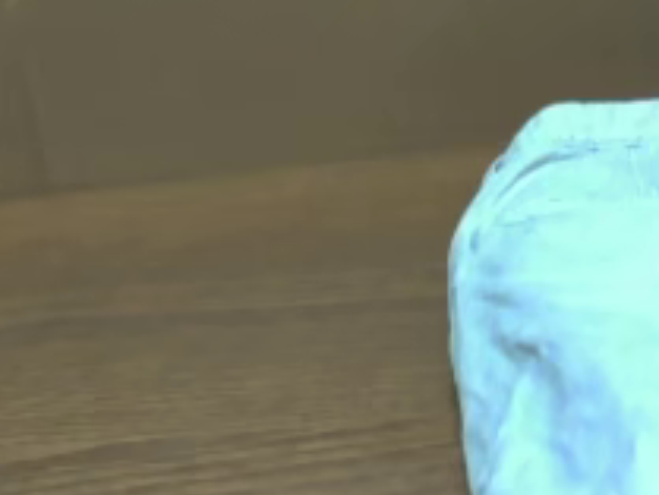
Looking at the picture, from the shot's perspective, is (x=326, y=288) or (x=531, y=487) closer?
(x=531, y=487)

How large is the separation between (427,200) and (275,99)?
108mm

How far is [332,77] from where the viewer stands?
2.007ft

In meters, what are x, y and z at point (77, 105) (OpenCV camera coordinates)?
(-0.151, -0.085, 0.599)

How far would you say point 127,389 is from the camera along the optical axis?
437 mm

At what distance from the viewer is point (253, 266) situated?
527mm

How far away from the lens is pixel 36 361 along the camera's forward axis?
45.9cm

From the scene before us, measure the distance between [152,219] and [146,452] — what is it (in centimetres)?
21.0

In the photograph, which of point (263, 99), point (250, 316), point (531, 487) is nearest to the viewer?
point (531, 487)

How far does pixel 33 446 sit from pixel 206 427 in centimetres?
7.1

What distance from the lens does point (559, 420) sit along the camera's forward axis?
328 millimetres

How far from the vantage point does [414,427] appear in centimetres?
41.0

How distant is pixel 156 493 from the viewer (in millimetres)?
379

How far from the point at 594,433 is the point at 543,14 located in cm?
34.8

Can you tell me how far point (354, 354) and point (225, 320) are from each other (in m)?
0.065

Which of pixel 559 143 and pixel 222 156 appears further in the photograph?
pixel 222 156

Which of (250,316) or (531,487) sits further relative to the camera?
(250,316)

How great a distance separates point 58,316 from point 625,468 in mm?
286

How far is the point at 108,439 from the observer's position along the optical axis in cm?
40.6

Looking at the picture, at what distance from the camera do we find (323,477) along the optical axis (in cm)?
38.5

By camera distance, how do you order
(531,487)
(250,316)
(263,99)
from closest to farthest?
1. (531,487)
2. (250,316)
3. (263,99)

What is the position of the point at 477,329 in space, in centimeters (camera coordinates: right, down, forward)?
(5.1, 3.0, 39.7)

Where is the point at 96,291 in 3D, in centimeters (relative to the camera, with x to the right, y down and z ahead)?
(-11.9, 2.3, 51.2)
